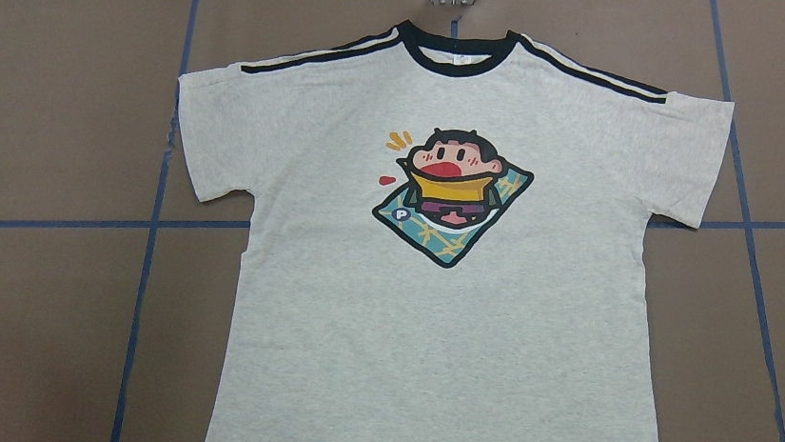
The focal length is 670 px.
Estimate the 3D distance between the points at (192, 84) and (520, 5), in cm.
50.5
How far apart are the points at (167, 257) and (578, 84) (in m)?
0.62
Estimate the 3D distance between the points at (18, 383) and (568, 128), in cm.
78.9
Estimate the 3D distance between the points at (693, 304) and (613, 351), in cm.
12.7
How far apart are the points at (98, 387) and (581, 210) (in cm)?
65.6
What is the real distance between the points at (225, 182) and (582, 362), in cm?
53.8
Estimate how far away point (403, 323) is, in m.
0.85
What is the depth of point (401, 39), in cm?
99.8
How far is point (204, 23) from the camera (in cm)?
101.2
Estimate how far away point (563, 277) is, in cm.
86.7
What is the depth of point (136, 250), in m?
0.88
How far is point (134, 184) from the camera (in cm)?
92.2
